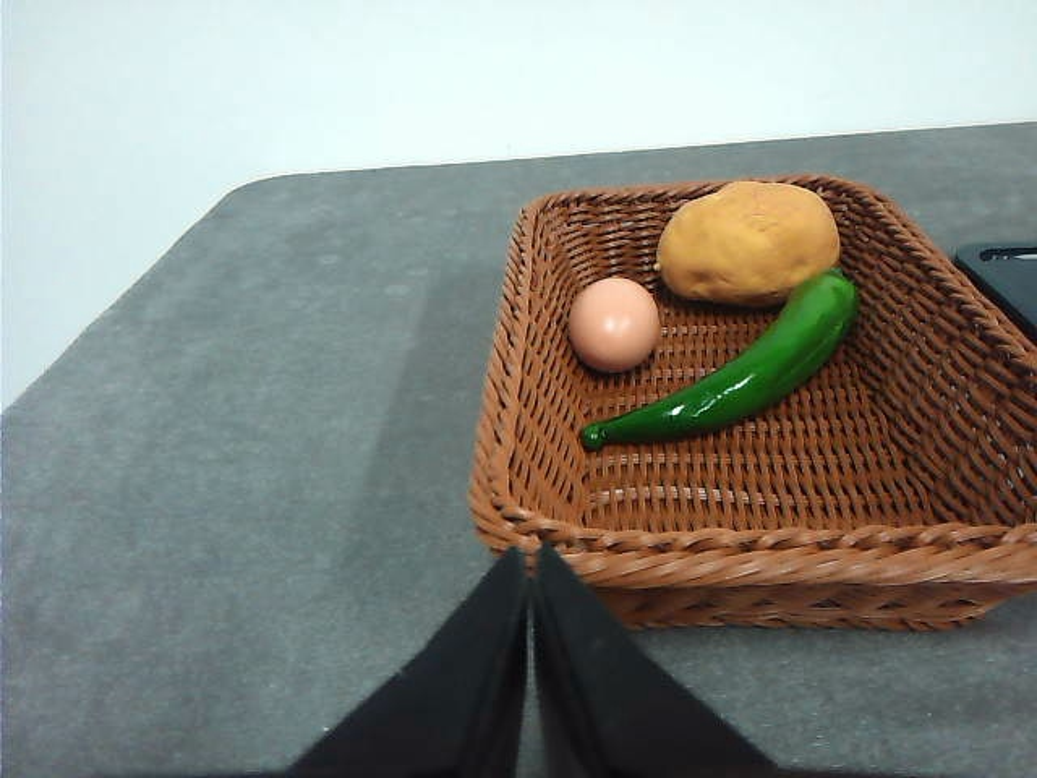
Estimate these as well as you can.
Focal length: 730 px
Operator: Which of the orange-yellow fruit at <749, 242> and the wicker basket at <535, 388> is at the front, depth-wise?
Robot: Going with the wicker basket.
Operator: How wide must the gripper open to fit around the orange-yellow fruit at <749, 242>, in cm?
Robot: My estimate is 6.4 cm.
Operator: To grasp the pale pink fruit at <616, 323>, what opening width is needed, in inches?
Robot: roughly 1.7 in
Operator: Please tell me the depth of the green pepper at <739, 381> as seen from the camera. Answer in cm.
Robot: Around 31.0 cm.
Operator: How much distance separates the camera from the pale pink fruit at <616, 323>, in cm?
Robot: Approximately 33.7 cm.
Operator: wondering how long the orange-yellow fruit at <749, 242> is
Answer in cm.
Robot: Looks like 9.1 cm.
